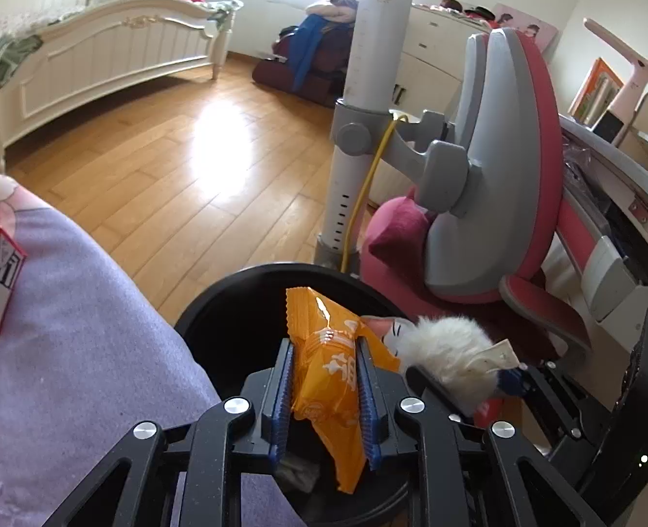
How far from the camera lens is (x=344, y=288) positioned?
340mm

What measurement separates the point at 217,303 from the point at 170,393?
6.83 inches

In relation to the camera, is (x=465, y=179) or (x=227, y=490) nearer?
(x=227, y=490)

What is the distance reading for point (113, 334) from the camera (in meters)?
0.109

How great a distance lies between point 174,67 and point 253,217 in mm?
1450

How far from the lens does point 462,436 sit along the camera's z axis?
66mm

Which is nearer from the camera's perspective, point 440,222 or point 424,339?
point 424,339

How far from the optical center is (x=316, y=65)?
197.5 cm

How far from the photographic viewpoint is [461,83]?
4.891 ft

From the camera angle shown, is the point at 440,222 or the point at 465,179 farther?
the point at 440,222

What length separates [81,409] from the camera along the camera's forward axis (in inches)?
3.22

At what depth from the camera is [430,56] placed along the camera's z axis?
5.053 ft

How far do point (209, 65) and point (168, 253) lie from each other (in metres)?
1.907

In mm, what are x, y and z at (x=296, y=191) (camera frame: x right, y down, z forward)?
(-116, -302, 1231)

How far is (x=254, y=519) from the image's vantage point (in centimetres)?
8.1

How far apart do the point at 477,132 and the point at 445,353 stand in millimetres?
333

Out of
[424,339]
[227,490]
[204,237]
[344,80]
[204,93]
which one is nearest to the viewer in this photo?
[227,490]

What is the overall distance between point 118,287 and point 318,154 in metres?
1.540

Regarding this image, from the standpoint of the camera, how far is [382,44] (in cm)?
34.5

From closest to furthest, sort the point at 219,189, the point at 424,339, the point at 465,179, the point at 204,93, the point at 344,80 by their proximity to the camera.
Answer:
the point at 424,339 < the point at 465,179 < the point at 219,189 < the point at 204,93 < the point at 344,80

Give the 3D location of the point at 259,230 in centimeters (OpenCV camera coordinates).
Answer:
(-22.0, -11.4, 100.4)

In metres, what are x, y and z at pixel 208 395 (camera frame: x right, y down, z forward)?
(-0.049, 0.056, 0.113)

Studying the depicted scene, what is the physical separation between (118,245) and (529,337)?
102.2cm
